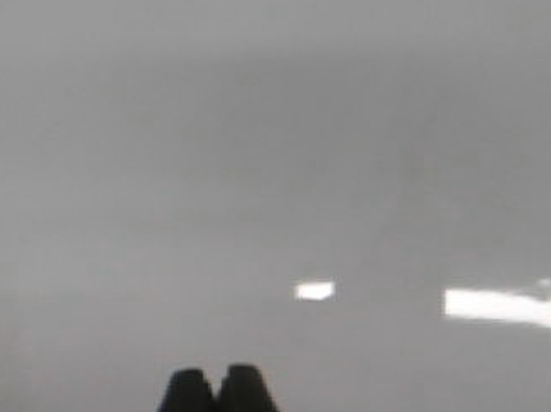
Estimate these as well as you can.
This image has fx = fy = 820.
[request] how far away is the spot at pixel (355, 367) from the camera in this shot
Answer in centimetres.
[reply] around 17.9 cm
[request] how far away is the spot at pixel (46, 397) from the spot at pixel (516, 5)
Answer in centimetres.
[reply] around 13.4 cm
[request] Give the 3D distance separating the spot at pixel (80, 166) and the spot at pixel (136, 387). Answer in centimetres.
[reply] around 5.2 cm
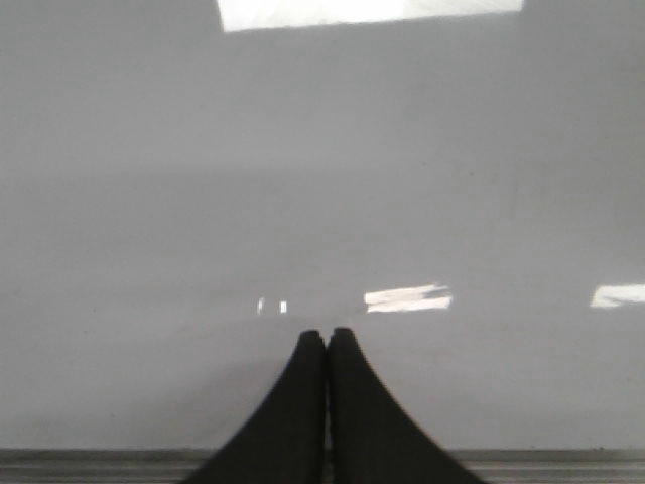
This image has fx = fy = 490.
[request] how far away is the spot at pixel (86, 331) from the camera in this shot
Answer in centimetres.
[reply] around 15.4 cm
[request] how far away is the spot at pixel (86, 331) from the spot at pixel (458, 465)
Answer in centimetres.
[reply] around 12.8 cm
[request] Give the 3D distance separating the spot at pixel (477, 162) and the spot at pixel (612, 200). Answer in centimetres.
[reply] around 4.2 cm
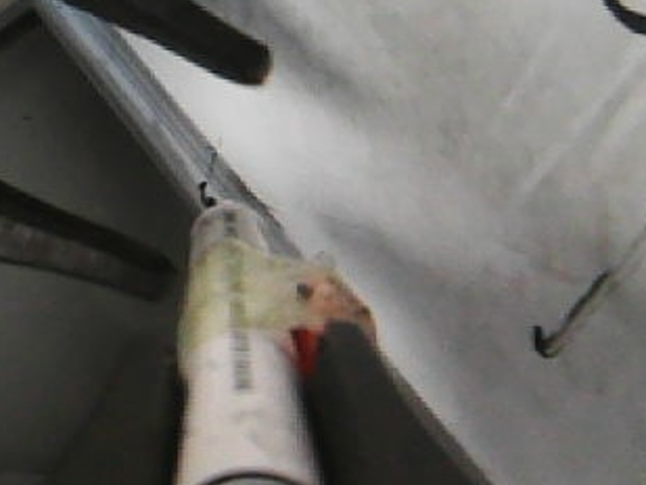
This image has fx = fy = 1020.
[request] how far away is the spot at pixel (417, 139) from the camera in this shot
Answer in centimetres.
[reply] around 24.3 cm
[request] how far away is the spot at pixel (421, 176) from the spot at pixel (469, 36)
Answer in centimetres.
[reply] around 3.7 cm
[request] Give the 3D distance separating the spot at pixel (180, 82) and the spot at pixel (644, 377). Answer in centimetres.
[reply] around 15.0 cm
